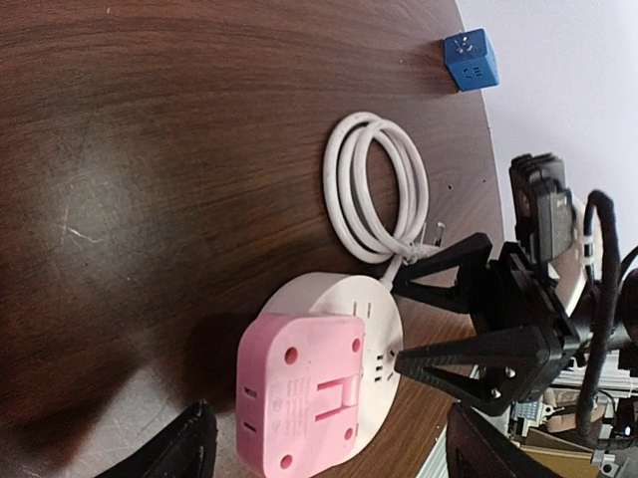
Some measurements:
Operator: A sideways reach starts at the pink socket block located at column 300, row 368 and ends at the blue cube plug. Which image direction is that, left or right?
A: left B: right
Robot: B
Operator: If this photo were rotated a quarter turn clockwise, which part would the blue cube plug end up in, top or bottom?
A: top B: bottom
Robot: B
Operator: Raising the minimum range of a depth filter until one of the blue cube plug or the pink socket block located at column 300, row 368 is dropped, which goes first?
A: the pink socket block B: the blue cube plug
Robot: A
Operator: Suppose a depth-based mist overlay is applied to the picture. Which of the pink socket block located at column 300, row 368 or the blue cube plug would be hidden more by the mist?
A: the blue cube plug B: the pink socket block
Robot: A
